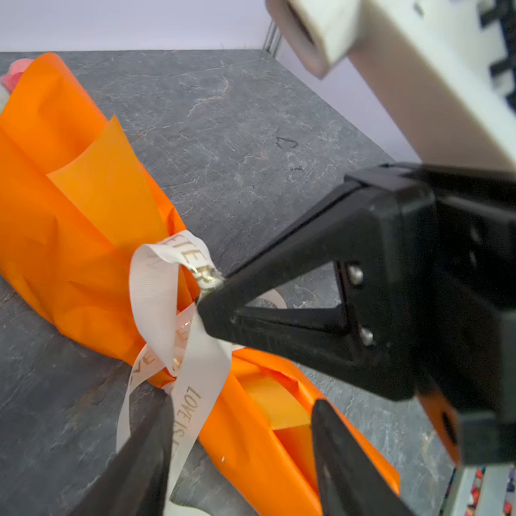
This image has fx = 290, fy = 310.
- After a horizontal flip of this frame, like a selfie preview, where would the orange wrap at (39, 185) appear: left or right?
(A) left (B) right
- B
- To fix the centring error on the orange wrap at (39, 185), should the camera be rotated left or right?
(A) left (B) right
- A
